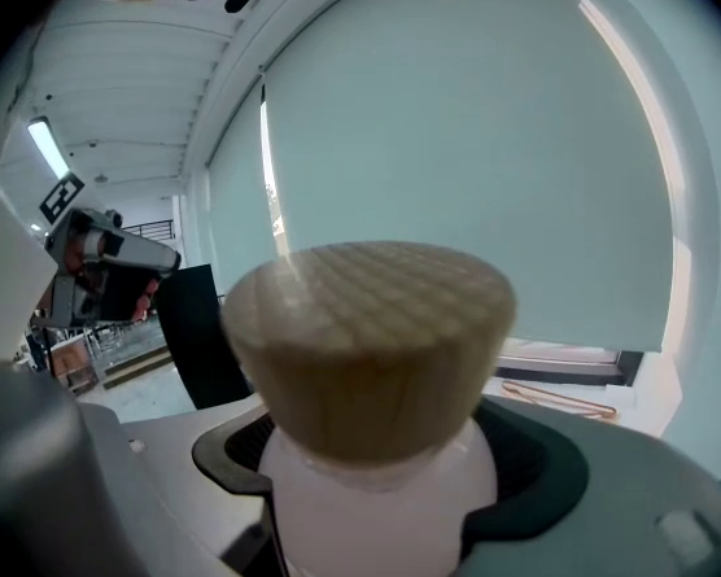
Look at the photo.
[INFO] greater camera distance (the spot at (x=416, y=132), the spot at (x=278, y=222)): The spot at (x=278, y=222)
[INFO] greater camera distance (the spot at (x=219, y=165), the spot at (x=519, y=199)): The spot at (x=219, y=165)
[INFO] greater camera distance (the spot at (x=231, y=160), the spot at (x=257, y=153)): The spot at (x=231, y=160)
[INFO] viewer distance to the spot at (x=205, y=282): 1.13 m
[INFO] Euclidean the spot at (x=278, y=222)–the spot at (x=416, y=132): 1.01 m
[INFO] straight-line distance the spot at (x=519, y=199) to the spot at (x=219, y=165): 2.89 m
